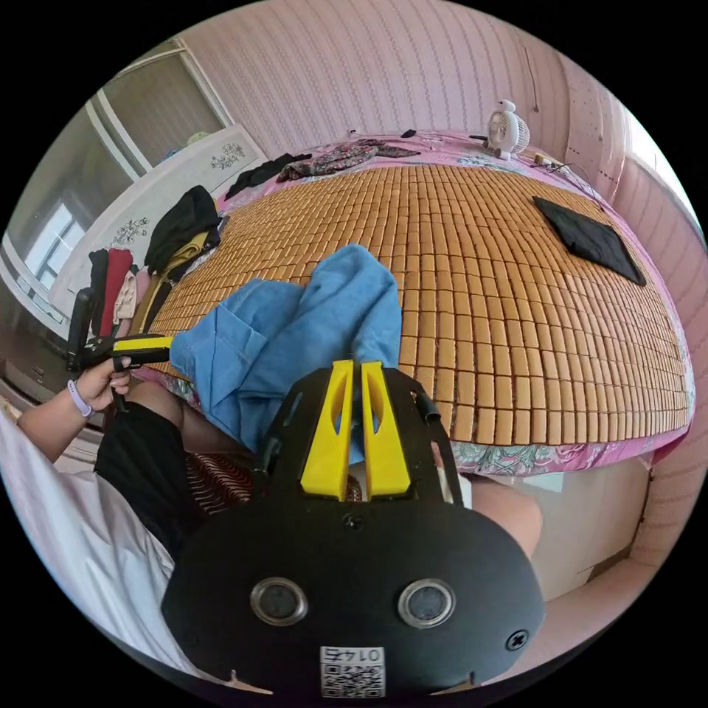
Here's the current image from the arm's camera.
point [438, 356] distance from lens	9 in.
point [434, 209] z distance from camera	14 in.
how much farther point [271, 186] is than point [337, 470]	27 in.
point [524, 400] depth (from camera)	7 in.
